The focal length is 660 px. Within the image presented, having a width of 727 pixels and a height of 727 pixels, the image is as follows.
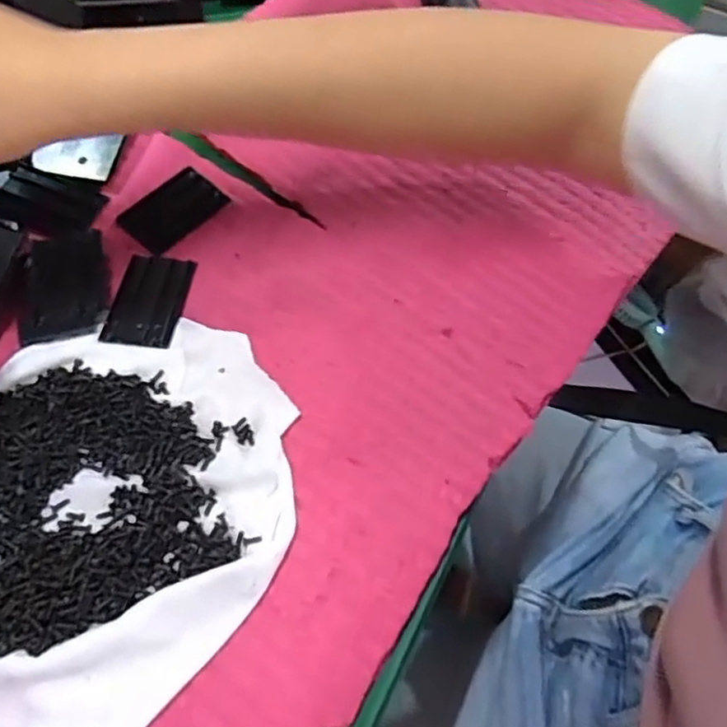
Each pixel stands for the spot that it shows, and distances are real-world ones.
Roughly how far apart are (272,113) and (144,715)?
0.251 meters

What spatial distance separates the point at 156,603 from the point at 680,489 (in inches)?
13.12

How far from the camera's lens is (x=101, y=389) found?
31.6cm

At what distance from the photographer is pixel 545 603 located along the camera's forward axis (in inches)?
18.21

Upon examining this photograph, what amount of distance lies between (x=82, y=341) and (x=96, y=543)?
0.329 feet

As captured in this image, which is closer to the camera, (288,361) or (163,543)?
(163,543)

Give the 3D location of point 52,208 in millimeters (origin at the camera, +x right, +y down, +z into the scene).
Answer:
(-174, -87, 369)

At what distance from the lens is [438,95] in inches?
11.47

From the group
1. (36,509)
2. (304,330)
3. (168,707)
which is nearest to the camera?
(168,707)

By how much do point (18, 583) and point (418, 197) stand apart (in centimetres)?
27.2

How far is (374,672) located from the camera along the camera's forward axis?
0.914ft

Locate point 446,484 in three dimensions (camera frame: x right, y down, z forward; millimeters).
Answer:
(38, 55, 308)

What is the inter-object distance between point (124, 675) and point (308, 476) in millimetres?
104

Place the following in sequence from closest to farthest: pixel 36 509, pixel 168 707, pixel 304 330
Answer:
pixel 168 707
pixel 36 509
pixel 304 330

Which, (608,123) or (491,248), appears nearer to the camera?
(608,123)

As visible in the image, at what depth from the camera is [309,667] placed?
0.279 m

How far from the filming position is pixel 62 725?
26.8 cm

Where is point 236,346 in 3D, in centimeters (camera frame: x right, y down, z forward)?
(-6.4, -0.9, 33.7)

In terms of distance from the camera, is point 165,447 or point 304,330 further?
point 304,330

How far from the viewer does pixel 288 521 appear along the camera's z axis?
0.296m

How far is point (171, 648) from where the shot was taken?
0.908 ft

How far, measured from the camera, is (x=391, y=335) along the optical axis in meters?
0.340

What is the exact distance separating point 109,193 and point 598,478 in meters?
0.389
